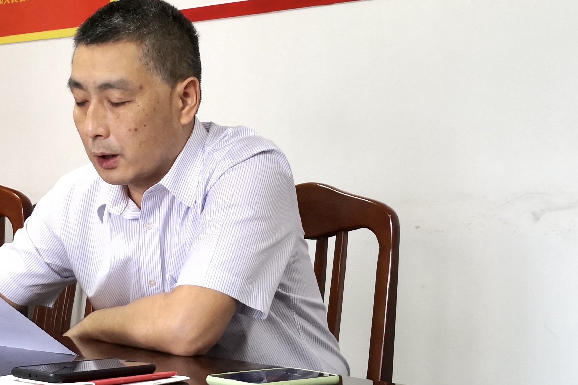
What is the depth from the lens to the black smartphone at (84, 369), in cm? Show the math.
Edge pixels: (16, 377), (152, 363)
Physical span parallel to the image plane: about 15.2 cm
Span in the image = sqrt((152 - 16)^2 + (377 - 363)^2) = 137 px
Focal length: about 1050 px
Distance from the camera = focal length * physical span / span in the image = 1050 * 15.2 / 137 = 116.5 cm
